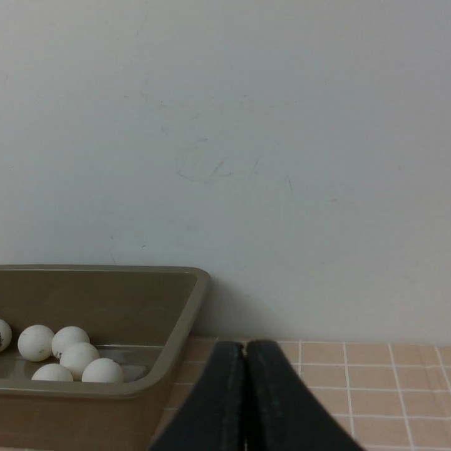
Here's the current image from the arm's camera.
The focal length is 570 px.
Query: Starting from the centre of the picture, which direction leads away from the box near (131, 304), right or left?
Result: right
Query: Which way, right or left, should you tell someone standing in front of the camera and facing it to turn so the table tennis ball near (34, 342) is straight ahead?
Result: right
